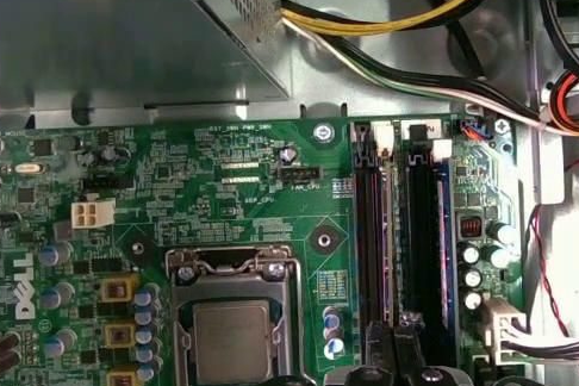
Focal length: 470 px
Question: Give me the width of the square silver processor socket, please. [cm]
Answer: 3.0 cm

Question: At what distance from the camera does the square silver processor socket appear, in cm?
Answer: 18.5 cm

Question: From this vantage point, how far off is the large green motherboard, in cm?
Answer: 18.7 cm

